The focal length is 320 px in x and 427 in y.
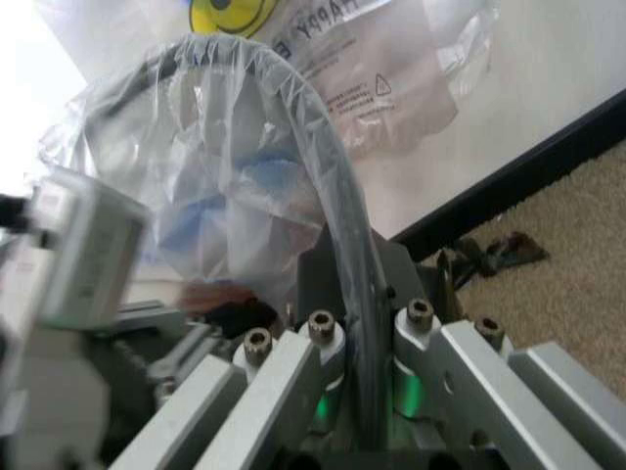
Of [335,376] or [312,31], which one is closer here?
[335,376]

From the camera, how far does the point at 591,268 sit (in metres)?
0.333

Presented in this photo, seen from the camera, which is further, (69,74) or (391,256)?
(69,74)

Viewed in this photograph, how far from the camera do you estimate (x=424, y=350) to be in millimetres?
82

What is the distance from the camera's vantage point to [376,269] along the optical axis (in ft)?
0.317

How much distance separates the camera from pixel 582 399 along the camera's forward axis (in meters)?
0.061

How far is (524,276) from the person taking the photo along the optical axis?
1.224ft

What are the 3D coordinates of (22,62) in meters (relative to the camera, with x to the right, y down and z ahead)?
(-0.343, -0.157, 0.377)

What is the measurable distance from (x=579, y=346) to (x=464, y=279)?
0.133 m

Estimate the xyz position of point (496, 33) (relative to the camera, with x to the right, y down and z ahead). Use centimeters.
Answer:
(18.3, -15.0, 30.8)

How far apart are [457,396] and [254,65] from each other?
0.105m

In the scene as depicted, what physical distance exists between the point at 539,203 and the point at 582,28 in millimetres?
162

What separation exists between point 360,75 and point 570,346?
0.288 m

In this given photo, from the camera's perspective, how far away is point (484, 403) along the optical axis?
0.063 m

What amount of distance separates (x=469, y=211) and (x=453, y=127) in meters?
0.101

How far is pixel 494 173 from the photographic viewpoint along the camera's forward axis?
1.316 feet

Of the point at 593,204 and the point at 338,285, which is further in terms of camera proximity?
the point at 593,204

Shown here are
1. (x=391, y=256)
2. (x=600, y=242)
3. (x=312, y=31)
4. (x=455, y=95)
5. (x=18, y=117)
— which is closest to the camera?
(x=391, y=256)

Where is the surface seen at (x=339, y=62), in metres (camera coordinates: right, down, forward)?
(0.028, -0.122, 0.294)

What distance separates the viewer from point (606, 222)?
1.132ft

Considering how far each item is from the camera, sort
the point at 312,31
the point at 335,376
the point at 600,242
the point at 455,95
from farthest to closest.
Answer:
1. the point at 600,242
2. the point at 312,31
3. the point at 455,95
4. the point at 335,376

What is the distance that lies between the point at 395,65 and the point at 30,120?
1.523 feet

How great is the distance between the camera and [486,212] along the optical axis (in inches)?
16.98
